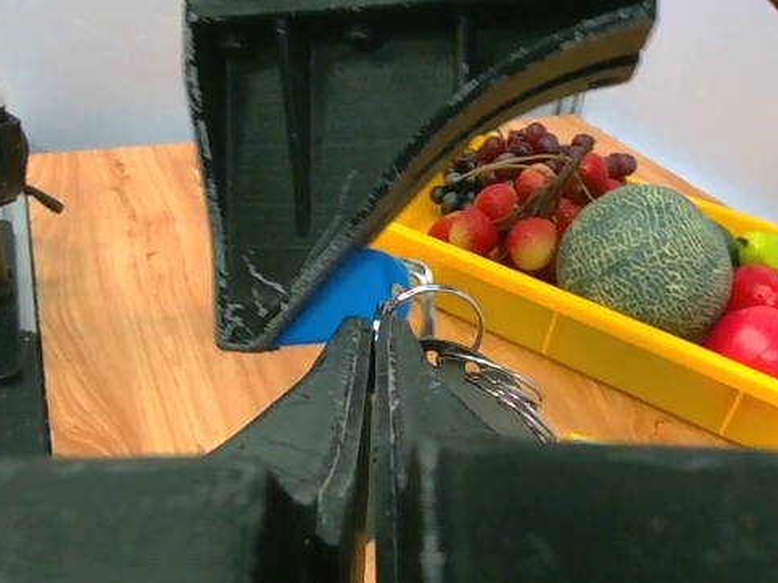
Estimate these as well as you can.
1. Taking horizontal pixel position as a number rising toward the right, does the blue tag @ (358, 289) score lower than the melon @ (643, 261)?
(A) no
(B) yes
B
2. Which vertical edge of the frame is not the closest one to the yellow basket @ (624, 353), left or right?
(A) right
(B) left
B
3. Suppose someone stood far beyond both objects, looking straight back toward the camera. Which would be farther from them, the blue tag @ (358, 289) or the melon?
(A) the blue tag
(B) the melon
A
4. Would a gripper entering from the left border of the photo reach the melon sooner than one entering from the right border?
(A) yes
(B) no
B
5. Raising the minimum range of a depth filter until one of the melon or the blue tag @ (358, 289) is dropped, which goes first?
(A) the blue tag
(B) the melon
A
